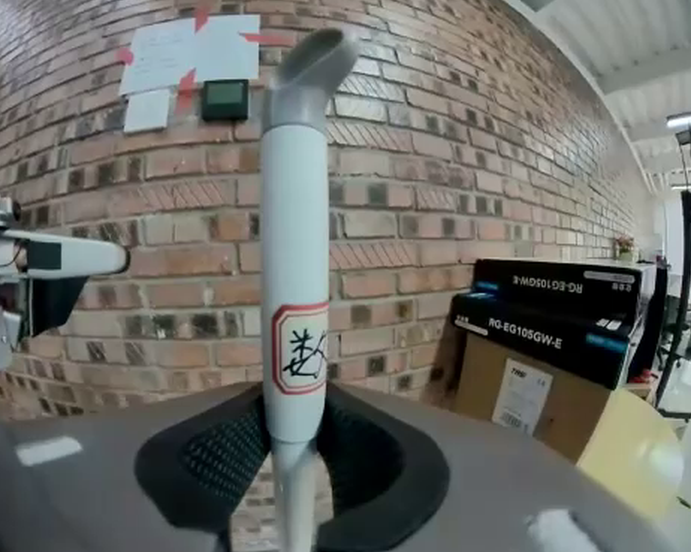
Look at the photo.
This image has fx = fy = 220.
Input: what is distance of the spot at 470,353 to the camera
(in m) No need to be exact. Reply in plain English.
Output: The spot at 470,353 is at a depth of 0.49 m.
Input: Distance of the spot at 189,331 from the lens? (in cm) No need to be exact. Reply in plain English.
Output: The depth of the spot at 189,331 is 34 cm.
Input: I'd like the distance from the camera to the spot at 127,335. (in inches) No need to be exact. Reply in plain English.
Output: The camera is separated from the spot at 127,335 by 12 in.
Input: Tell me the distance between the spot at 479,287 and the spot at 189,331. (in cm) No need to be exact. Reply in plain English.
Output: As the crow flies, the spot at 479,287 to the spot at 189,331 is 64 cm.
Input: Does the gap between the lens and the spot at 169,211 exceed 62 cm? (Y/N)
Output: N
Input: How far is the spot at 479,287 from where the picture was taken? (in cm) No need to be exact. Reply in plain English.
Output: From the viewpoint of this photo, the spot at 479,287 is 53 cm away.
